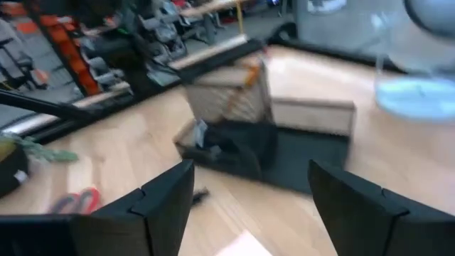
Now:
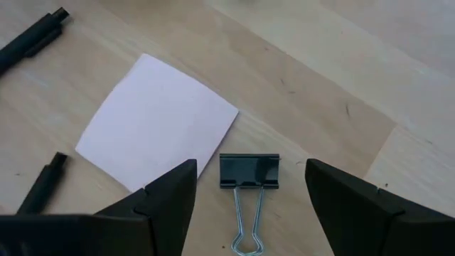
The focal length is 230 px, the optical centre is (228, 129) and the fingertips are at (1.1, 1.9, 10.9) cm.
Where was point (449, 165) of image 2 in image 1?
out of view
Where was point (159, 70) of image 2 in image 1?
[253, 246]
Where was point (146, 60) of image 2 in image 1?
[245, 236]
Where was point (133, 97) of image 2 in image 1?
out of view
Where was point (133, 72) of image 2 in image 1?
[235, 242]
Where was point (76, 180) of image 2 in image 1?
out of view
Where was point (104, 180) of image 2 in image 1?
out of view
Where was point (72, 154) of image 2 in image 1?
out of view
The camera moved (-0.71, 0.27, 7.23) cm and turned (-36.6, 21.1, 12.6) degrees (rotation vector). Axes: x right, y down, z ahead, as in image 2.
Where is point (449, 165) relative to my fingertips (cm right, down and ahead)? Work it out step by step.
Same point in image 1: out of view, so can't triangulate
Depth by eye ~ 12.8 cm
Right of the camera ~ 12.5 cm
Down from the camera ~ 2.0 cm
From the fingertips = (right, down, depth) - fingertips = (12.5, 2.0, 12.8) - (1.1, 1.9, 10.9) = (11.4, 0.1, 1.9) cm
Between the fingers? no
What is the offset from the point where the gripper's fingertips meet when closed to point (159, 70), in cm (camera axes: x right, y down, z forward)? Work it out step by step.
Same point in image 1: (253, 246)
Lens distortion: small
Corrected for the turn = (253, 246) rotated by (36.6, -21.1, -12.6) degrees = (174, 92)
Shift in y = 92 - 70 = 22 px
Pixels from centre = 92 - 129 = -37 px
Depth = (focal length * move down - pixels from centre * move ahead) / shift = (230 * 0.27 - (-37) * 7.23) / 22 = (62.1 - (-267.51)) / 22 = 329.61 / 22 = 15.0 cm
Right of the camera = (x - centre x) * depth / focal length = (159 - 228) * 15.0 / 230 = -4.5 cm
Down from the camera = (y - centre y) * depth / focal length = (70 - 129) * 15.0 / 230 = -3.8 cm
From the fingertips = (right, down, depth) - fingertips = (-4.5, -3.8, 15.0) - (1.1, 1.9, 10.9) = (-5.6, -5.7, 4.1) cm
Between the fingers? no
